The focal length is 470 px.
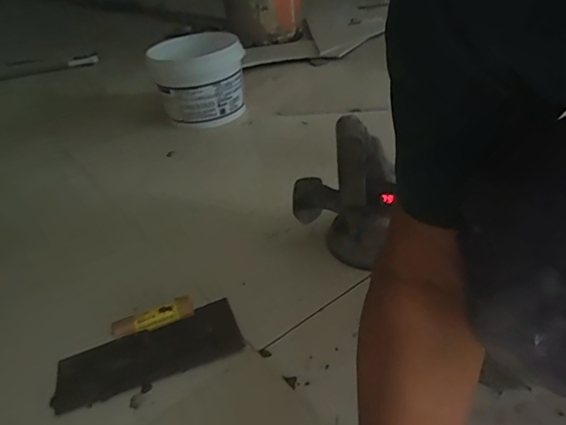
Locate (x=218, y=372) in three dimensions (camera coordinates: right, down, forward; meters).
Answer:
(-0.077, 0.192, 0.567)

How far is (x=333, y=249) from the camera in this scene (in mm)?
697

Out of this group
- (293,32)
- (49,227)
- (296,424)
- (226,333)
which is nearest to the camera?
(296,424)

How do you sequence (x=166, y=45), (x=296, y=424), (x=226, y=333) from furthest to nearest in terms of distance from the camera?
(x=166, y=45) > (x=226, y=333) > (x=296, y=424)

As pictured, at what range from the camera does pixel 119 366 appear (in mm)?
589

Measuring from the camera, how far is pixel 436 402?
1.046ft

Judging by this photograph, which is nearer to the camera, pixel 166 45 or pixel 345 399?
pixel 345 399

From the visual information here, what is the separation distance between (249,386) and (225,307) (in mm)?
146

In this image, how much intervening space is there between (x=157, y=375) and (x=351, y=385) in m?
0.232

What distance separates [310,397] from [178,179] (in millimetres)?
773

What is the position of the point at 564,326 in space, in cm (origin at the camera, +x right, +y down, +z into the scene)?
(10.2, 4.1, 17.3)

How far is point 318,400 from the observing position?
20.72 inches

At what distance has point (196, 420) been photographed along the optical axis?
1.693ft

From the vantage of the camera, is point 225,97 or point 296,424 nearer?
point 296,424

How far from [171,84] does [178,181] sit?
25.1 cm

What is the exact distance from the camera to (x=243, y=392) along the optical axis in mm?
541

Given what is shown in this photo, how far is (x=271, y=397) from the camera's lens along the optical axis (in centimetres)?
53.3

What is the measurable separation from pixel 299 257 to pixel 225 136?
1.917 feet

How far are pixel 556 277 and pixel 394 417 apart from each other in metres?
0.181

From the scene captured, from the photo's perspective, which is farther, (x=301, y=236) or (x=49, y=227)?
(x=49, y=227)

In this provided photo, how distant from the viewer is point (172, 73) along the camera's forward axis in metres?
1.209

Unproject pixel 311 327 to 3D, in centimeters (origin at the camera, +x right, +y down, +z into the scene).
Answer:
(3.8, 15.1, 62.7)

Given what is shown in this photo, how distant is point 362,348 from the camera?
358 mm
